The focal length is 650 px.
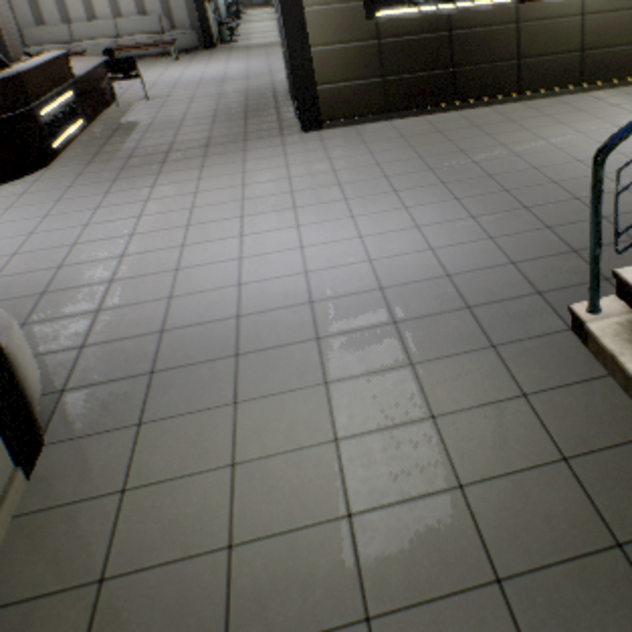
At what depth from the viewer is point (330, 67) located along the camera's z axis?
8589 millimetres

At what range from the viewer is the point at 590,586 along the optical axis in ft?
7.65

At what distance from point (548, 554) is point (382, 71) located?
7.52m

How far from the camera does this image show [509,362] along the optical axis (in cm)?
358

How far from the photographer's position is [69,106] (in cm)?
1039

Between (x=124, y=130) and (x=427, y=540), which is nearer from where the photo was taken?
(x=427, y=540)

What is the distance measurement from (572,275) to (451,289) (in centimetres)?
87

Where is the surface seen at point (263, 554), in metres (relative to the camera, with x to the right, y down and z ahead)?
(-0.18, 0.96, 2.82)

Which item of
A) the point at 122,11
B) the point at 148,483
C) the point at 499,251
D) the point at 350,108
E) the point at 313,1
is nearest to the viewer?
the point at 148,483

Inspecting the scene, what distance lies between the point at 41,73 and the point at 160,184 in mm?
3222

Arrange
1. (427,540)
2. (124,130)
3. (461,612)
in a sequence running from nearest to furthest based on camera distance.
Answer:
(461,612) < (427,540) < (124,130)

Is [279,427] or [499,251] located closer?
[279,427]

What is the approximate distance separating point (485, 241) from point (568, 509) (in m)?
2.79

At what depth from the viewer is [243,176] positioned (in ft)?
24.8

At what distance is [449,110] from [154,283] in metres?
5.49

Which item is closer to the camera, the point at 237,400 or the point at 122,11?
the point at 237,400

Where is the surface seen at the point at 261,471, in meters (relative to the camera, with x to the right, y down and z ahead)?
(-0.22, 0.72, 3.25)

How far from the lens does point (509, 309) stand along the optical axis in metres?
4.06

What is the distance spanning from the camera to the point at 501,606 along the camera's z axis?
2358 millimetres

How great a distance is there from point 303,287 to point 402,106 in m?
5.08

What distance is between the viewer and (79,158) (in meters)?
9.35

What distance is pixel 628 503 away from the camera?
259cm

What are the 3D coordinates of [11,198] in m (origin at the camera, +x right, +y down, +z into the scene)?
(-3.35, -1.38, 8.04)
